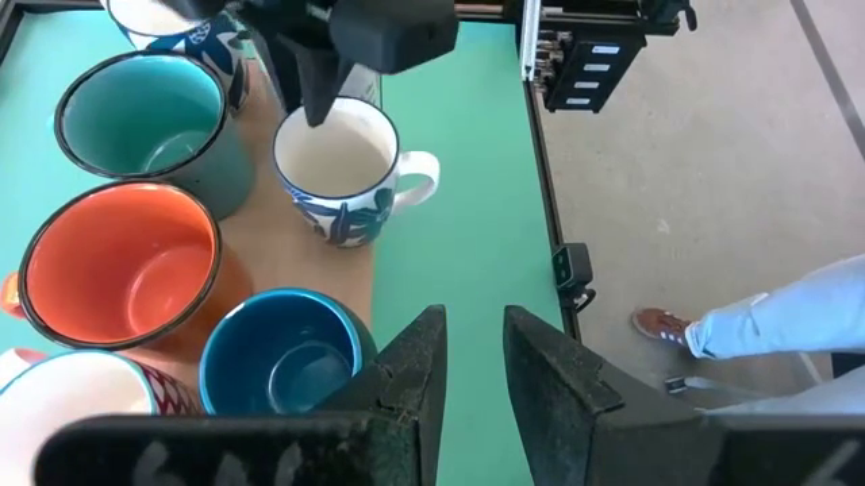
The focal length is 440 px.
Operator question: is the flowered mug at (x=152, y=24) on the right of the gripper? no
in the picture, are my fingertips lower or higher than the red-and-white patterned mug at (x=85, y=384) higher
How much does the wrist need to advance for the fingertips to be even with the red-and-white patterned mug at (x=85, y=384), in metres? 0.096
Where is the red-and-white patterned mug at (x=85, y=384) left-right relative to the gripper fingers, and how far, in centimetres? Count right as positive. -19.9
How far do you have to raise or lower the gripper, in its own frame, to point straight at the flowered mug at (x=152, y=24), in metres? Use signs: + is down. -0.101
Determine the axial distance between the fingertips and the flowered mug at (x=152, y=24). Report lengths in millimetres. 261
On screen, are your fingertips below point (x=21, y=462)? no
